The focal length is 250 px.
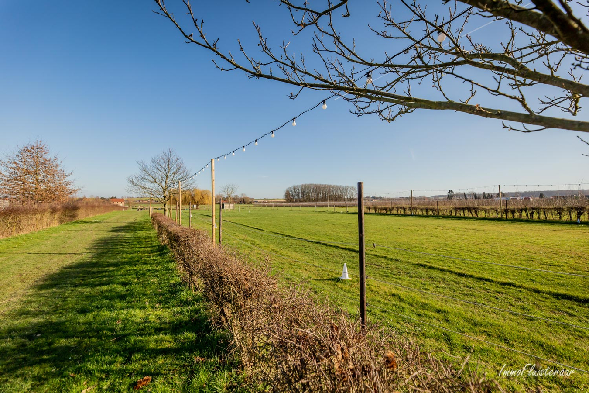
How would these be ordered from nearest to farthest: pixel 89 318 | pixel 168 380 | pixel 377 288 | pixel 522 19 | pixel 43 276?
pixel 522 19, pixel 168 380, pixel 89 318, pixel 377 288, pixel 43 276

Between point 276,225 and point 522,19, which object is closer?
point 522,19

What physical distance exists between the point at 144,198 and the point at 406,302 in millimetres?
22909

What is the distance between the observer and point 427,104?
178 centimetres

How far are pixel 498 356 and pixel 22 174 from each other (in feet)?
105

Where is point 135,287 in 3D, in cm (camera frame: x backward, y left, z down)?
(-612, 397, 226)

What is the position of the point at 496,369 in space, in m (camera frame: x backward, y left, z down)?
(-3.21, -2.64, 2.26)

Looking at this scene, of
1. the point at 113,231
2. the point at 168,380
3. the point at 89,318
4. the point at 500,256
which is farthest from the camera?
the point at 113,231

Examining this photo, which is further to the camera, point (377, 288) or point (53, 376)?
point (377, 288)

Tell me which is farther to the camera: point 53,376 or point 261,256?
point 261,256

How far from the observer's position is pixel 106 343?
365 cm

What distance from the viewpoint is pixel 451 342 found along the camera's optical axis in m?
3.79

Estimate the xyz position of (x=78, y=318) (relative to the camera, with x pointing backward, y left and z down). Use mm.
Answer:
(-4504, 3961, 2247)

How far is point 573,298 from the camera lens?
538cm

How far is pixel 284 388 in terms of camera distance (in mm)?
1589

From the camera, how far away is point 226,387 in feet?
8.60

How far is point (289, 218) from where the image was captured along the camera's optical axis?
94.8ft

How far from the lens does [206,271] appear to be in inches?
165

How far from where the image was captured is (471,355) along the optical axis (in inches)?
136

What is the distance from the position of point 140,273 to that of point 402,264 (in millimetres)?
8377

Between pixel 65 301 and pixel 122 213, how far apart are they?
178ft

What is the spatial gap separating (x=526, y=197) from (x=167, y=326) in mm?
35573

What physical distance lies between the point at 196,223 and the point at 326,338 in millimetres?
23149
